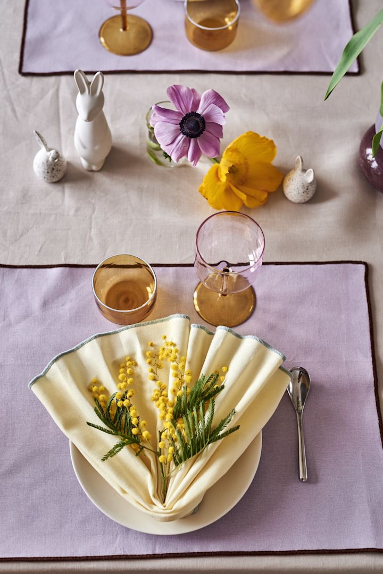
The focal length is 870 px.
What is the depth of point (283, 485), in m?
0.929
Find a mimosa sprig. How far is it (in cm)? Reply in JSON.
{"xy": [172, 410], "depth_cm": 89.3}
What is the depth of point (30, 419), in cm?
95.4
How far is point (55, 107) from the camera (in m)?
1.109
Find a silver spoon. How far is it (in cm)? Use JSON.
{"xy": [298, 404], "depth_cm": 95.4}
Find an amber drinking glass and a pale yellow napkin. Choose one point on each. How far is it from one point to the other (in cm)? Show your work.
Amber drinking glass: at (226, 267), depth ≈ 101.2 cm
Pale yellow napkin: at (202, 356), depth ≈ 94.0 cm
Offset across the image ≈ 10.3 cm
Depth offset = 101.2 - 94.0 = 7.2 cm
Distance = sqrt(offset across the image^2 + depth offset^2) = sqrt(10.3^2 + 7.2^2) = 12.6 cm
